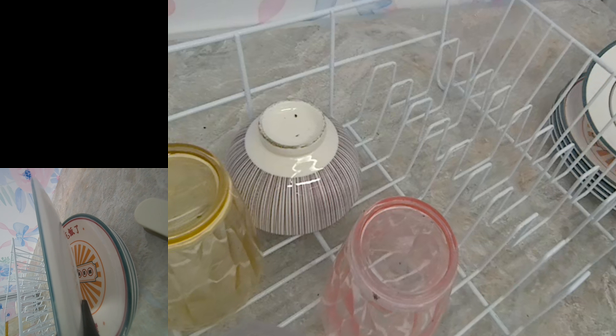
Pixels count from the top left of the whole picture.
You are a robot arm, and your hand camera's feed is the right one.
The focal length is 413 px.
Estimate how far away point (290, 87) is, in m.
0.450
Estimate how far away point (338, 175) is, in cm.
31.5
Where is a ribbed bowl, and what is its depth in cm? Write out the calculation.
Pixel: (292, 177)
Opposite edges: (264, 109), (327, 226)
Size in pixels = √((327 − 264)² + (226 − 109)²) = 133 px
Physical size ≈ 9.6 cm
Depth = focal length × physical size ÷ size in pixels = 413 × 9.6 ÷ 133 = 29.8 cm
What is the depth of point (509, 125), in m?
0.473
